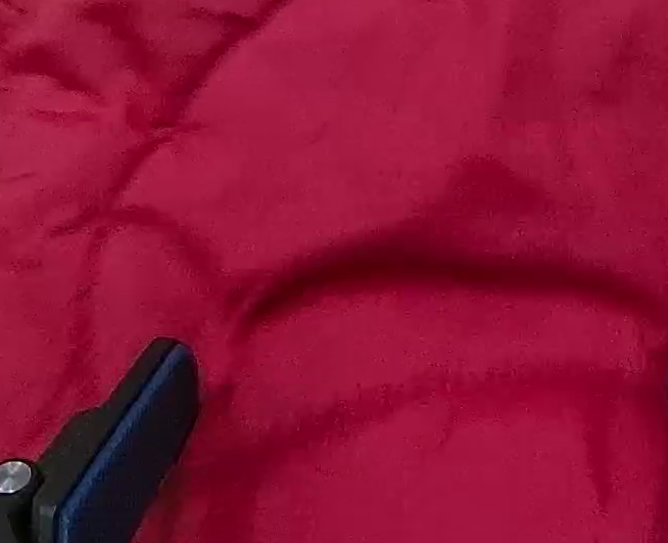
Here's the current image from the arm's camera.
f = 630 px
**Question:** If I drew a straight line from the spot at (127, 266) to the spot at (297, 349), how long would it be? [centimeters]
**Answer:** ~4.3 cm

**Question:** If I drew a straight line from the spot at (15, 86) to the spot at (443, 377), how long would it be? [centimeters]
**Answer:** ~17.0 cm

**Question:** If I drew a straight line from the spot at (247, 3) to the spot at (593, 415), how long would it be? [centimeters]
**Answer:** ~12.5 cm

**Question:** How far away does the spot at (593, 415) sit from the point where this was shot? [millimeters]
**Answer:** ~97 mm

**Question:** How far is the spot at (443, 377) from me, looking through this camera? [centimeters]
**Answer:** ~10.5 cm

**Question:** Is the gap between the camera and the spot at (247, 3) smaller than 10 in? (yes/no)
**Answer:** yes

